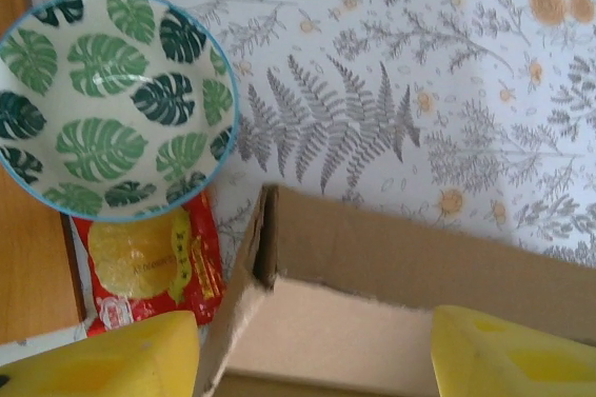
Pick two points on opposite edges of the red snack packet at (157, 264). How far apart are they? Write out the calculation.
Physical size ≈ 7.4 cm
Edges: (90, 273), (220, 256)
Size in the image = √((220 - 90)² + (273 - 256)²) = 131 px
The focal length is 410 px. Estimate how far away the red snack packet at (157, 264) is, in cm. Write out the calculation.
Depth = focal length × physical size / size in the image = 410 × 7.4 / 131 = 23.2 cm
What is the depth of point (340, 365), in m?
0.270
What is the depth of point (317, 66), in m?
0.302
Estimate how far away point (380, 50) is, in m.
0.318
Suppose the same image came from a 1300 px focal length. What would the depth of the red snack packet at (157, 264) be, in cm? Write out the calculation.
Depth = focal length × physical size / size in the image = 1300 × 7.4 / 131 = 73.4 cm
